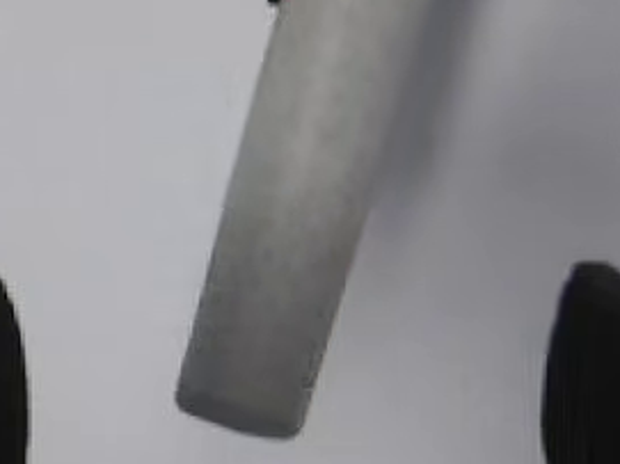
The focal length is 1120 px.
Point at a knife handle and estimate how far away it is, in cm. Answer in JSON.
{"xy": [335, 60], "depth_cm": 14.1}
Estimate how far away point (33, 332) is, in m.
0.310
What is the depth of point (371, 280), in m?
0.306
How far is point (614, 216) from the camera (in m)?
0.301
